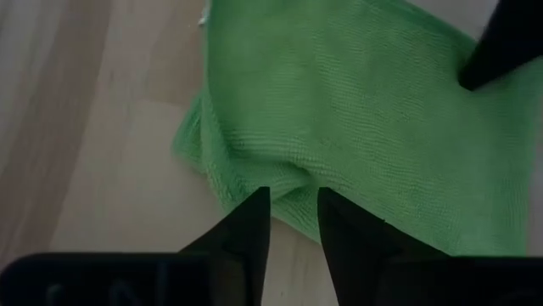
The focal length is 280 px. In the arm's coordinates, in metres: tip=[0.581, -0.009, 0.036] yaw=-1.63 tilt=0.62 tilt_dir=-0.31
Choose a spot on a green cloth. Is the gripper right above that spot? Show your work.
Green cloth: at (356, 119)
Going straight down, the gripper lands at: (283, 208)
Gap right in the picture ≈ 0.040 m
Gap up in the picture ≈ 0.047 m
Picture right, in the arm's axes = (cos(yaw), sin(yaw)) = (cos(-1.63), sin(-1.63)) = (-0.059, -0.998)
Picture up, in the arm's axes = (-sin(yaw), cos(yaw)) = (0.998, -0.059)
Move = gap right × picture right + gap up × picture up = 0.040 × (-0.059, -0.998) + 0.047 × (0.998, -0.059) = (0.045, -0.043) m
Target = tip + move = (0.581, -0.009) + (0.045, -0.043) = (0.626, -0.052) m
Distance to move = √(0.045² + (-0.043)²) = 0.062 m
Lined up (within 0.02 m)? 0.062 ≥ 0.02, so no
